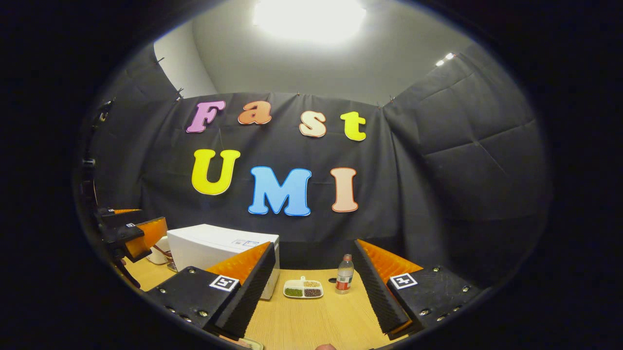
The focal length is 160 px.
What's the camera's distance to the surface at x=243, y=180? Depth: 0.845 m.
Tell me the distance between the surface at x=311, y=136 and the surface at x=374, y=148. roughly 0.406 m
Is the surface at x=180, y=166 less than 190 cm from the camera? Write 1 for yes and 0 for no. 1
